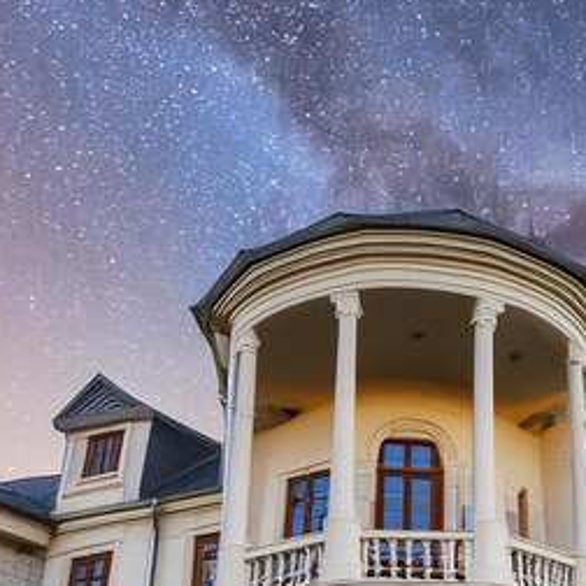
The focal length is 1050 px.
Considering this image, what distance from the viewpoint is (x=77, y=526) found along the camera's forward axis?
2551cm

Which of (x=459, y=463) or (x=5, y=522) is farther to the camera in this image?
(x=5, y=522)

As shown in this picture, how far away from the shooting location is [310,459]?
22039mm

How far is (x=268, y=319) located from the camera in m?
19.9

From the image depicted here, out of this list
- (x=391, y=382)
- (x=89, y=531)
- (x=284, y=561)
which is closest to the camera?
(x=284, y=561)

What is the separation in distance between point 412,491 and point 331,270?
189 inches

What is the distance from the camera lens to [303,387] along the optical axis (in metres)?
22.3

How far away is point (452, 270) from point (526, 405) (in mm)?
5192

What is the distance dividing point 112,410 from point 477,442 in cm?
1186

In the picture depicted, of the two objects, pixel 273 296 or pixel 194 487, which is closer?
pixel 273 296

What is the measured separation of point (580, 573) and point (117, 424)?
1294cm

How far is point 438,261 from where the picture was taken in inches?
733

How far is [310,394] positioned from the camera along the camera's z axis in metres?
22.5

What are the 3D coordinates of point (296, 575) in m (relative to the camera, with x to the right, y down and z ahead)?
(0.07, 4.74, 17.33)

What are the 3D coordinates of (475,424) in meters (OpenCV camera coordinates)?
(3.15, 2.29, 17.71)

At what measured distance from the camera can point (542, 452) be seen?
2287 centimetres

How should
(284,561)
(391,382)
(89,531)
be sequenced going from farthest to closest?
(89,531)
(391,382)
(284,561)

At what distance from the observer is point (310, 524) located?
21307mm

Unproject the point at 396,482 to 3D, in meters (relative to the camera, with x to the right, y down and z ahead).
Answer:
(2.05, 3.77, 20.40)

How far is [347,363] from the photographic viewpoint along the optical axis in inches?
711

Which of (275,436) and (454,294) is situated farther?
(275,436)

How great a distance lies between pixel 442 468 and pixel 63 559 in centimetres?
1017

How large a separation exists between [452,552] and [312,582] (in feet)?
7.54
